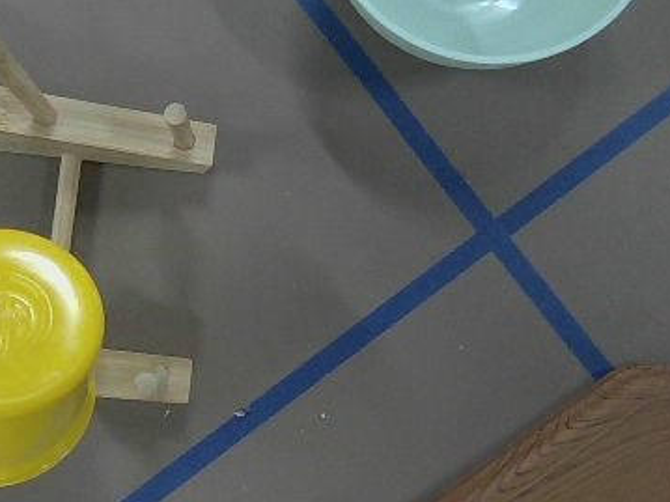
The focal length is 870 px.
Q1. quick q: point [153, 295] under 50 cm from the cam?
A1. Yes

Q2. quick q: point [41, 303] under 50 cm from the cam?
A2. Yes

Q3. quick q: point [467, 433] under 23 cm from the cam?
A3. No

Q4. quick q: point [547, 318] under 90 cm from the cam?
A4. Yes

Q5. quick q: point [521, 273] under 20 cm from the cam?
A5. No

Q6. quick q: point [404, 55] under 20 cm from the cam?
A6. No

